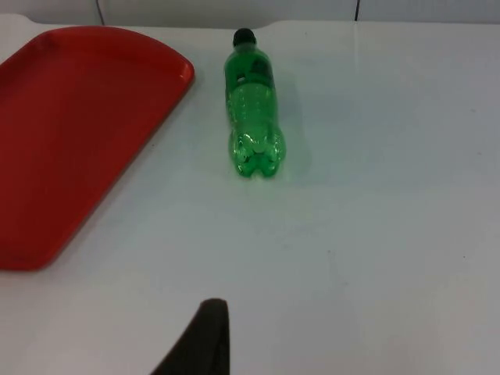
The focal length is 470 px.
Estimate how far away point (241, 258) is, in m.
0.447
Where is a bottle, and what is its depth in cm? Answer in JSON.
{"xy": [258, 148], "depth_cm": 47.8}
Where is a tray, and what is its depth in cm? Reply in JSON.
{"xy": [87, 91], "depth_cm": 62.1}
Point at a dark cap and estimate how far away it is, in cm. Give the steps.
Location: (244, 35)
Opposite edges: (233, 38), (254, 35)
Size in pixels = sqrt((254 - 233)**2 + (38 - 35)**2) = 21 px
Real size ~ 2.6 cm
Distance from the camera = focal length * real size / size in pixels = 470 * 2.6 / 21 = 58.2 cm
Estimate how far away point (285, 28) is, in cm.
70.6
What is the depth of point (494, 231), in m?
0.455
